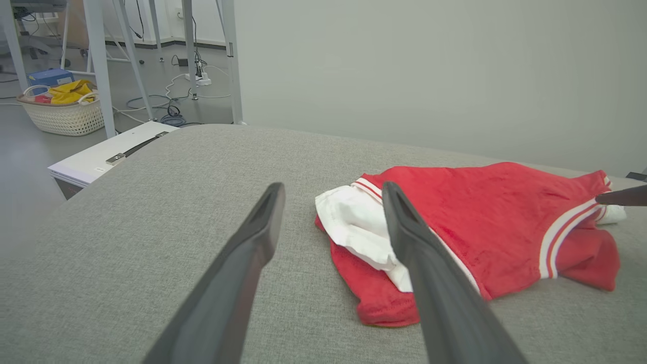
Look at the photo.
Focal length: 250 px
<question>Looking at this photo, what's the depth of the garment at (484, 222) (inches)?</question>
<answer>approximately 9.6 in</answer>
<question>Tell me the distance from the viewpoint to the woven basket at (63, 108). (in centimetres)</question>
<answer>approximately 94.1 cm</answer>
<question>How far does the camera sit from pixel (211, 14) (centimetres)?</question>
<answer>approximately 267.8 cm</answer>
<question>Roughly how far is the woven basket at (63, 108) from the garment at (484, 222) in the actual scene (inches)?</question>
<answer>approximately 56.0 in</answer>
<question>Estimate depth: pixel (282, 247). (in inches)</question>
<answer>approximately 9.1 in</answer>
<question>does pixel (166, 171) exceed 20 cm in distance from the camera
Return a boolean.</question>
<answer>true</answer>
